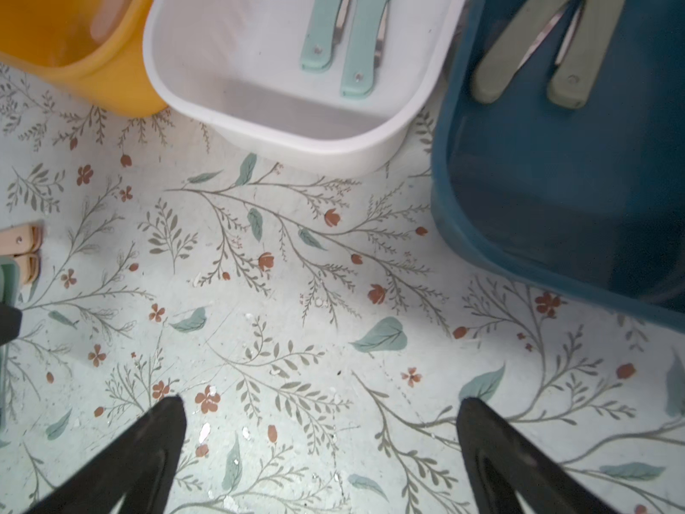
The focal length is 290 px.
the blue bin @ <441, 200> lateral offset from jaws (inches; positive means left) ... -1.9
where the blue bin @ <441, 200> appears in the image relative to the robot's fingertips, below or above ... above
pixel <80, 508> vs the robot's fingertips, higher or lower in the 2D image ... lower
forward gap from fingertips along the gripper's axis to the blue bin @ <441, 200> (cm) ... 5.4
